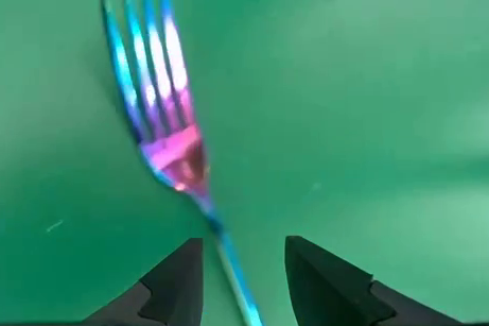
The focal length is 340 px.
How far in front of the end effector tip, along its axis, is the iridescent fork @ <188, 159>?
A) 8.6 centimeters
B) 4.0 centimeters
B
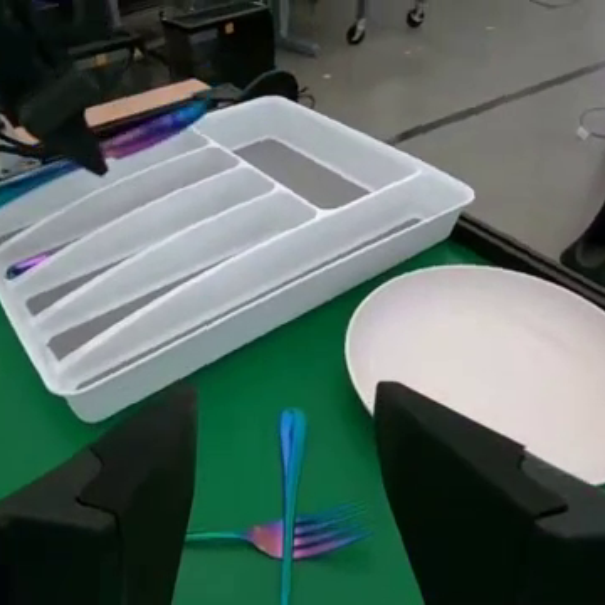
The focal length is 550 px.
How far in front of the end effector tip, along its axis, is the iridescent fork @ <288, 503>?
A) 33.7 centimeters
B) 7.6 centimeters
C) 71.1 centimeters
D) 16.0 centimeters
D
